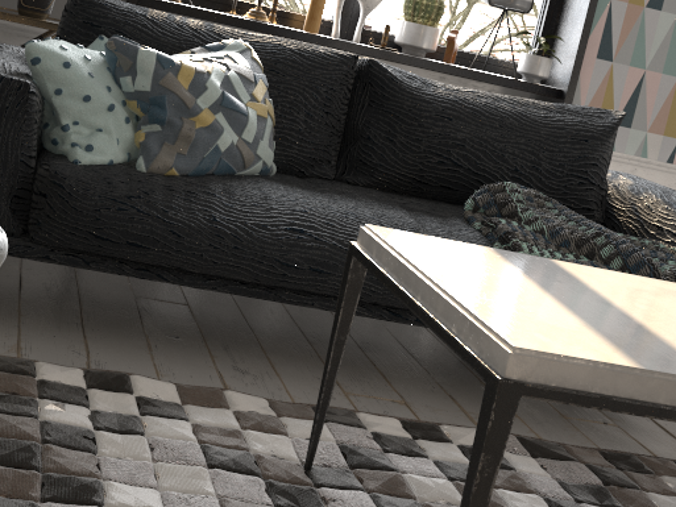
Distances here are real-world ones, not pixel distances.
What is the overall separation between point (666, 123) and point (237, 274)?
2706mm

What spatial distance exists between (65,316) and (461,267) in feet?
4.12

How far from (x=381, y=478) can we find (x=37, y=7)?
2165 millimetres

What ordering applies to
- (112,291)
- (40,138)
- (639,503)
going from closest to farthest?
(639,503) → (40,138) → (112,291)

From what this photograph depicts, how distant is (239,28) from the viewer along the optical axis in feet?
15.1

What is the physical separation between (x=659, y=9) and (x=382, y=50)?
1.17 metres

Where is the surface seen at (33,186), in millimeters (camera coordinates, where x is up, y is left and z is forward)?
(155, 717, 2712)

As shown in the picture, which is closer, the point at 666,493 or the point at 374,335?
the point at 666,493

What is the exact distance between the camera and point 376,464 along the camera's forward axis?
243cm

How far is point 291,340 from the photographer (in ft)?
10.5

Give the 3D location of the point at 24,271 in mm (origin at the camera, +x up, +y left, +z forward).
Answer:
(-54, 868, 3212)

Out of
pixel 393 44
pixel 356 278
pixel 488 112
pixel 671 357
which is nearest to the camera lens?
pixel 671 357

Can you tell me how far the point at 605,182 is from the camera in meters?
3.67

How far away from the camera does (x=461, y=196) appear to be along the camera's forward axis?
11.5 ft

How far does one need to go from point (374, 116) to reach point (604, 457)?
45.2 inches

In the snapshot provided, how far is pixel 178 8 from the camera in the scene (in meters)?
4.25

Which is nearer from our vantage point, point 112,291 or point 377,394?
point 377,394

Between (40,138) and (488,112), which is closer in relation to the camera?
(40,138)

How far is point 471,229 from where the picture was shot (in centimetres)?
314

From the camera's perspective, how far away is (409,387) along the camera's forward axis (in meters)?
3.07

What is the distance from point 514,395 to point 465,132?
1.91 m

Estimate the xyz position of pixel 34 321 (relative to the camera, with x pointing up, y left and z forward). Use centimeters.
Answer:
(-17, 73, 282)

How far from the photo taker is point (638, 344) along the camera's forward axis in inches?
70.7
